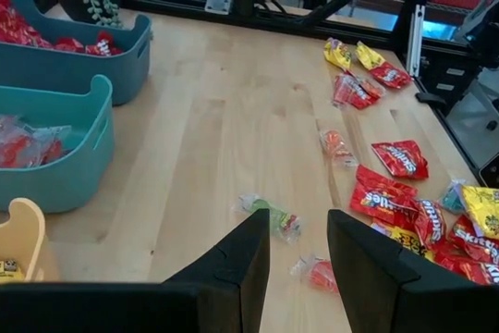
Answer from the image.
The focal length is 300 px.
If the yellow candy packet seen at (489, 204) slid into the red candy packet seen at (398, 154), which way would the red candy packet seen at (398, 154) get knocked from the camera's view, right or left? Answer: Left
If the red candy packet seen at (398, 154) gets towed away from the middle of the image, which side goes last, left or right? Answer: Left
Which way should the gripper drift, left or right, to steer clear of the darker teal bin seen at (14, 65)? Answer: Right
